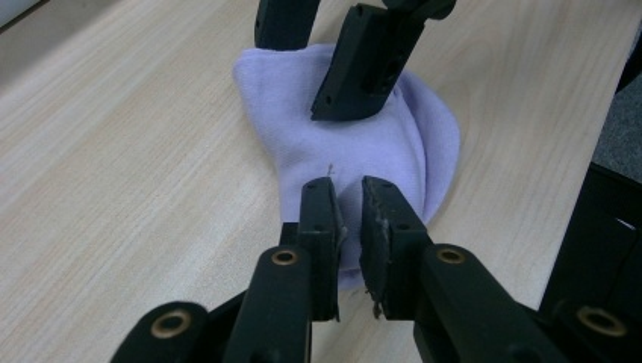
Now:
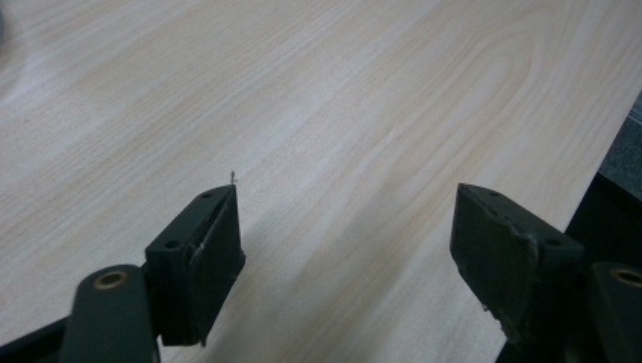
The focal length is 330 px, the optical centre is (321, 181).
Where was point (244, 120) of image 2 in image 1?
[145, 268]
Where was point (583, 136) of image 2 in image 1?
[542, 198]
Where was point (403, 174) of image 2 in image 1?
hidden
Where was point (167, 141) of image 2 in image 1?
[61, 315]
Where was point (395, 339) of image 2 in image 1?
out of view
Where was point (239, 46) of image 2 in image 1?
[136, 174]
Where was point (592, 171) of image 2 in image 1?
[557, 243]
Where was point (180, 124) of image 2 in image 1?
[76, 290]
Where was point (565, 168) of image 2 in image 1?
[524, 247]
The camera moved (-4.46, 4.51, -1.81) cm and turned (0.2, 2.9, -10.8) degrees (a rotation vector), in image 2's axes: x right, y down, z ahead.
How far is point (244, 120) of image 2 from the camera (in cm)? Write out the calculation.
In image 1: (145, 268)
Lens distortion: small
Corrected for the turn = (145, 268) rotated by (-0.2, -2.9, 10.8) degrees = (109, 235)
Disparity in x = 109 - 244 = -135 px
Pixels from centre = 109 - 321 = -212 px
Depth = (focal length * move right - pixels from centre * move ahead) / disparity = (330 * (-4.46) - (-212) * (-1.81)) / (-135) = (-1471.8 - 383.72) / (-135) = -1855.52 / (-135) = 13.7 cm
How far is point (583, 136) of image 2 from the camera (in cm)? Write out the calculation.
In image 1: (542, 198)
Lens distortion: small
Corrected for the turn = (542, 198) rotated by (-0.2, -2.9, 10.8) degrees = (512, 237)
Disparity in y = 237 - 136 = 101 px
Pixels from centre = 237 - 181 = 56 px
Depth = (focal length * move down - pixels from centre * move ahead) / disparity = (330 * 4.51 - 56 * (-1.81)) / 101 = (1488.3 - (-101.36)) / 101 = 1589.66 / 101 = 15.7 cm
